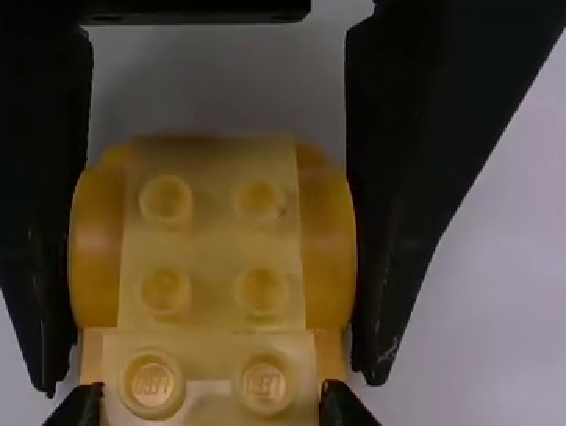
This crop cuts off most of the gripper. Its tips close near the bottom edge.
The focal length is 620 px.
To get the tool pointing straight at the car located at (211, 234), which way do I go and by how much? Left by 0.0 centimeters / up by 2.0 centimeters
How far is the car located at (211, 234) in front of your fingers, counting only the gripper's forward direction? 2.2 centimeters
